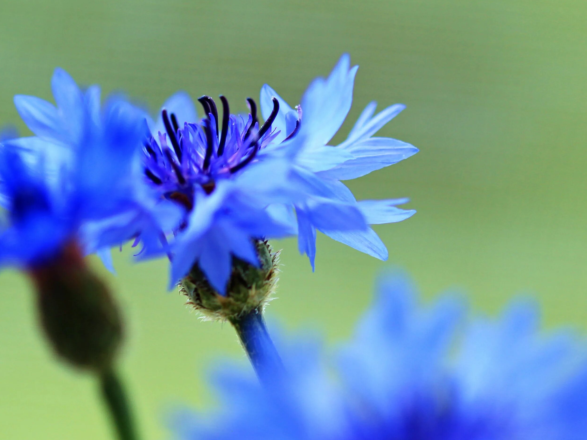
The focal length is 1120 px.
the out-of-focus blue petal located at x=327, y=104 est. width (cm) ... 0.5
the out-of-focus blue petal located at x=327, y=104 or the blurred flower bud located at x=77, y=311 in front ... blurred flower bud
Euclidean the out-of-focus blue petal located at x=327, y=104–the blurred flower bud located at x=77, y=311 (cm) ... 4.0
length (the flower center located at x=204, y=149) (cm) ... 1.7
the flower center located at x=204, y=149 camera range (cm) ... 13.1
